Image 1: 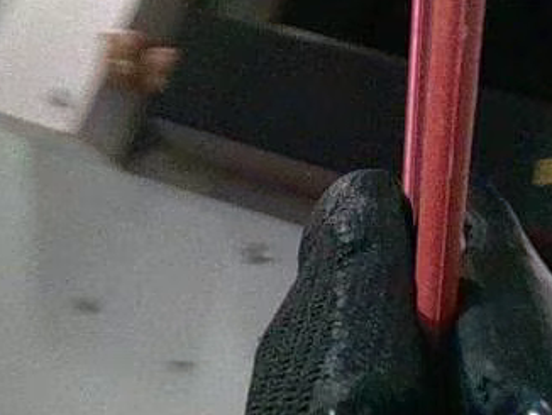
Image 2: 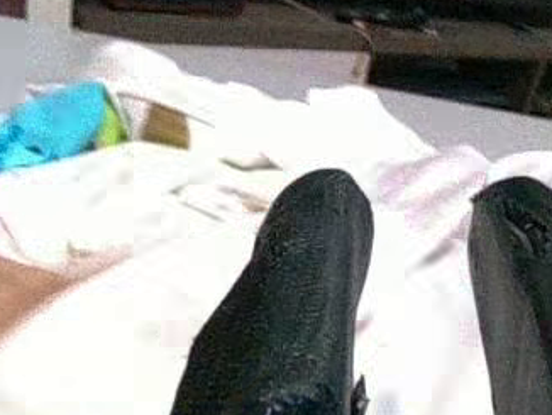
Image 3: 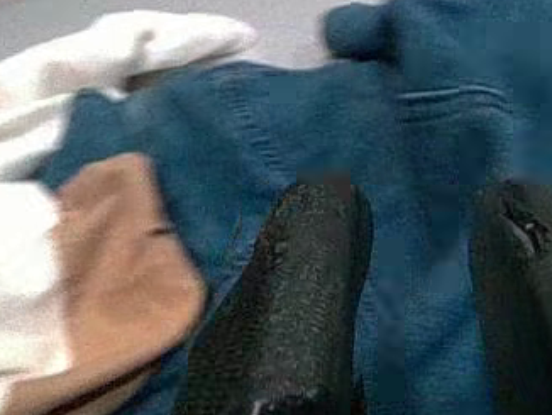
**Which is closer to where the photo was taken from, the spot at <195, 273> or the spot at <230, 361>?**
The spot at <230, 361>

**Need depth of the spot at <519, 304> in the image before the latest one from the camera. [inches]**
2.8 in

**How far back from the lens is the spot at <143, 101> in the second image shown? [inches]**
15.3 in

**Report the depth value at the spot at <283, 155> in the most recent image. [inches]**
10.2 in

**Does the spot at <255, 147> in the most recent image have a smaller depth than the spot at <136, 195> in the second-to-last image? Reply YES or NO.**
YES

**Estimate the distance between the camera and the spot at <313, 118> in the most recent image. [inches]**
10.3 in

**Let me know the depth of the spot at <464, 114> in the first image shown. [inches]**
2.5 in

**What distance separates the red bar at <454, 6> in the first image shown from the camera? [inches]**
2.3 in

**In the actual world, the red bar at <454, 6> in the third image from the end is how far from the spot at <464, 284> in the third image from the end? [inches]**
1.0 in

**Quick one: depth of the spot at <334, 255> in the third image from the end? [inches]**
2.8 in

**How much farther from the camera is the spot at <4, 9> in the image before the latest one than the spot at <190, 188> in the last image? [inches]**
32.3 in

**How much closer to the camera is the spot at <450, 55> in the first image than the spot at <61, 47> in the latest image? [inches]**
13.0 in

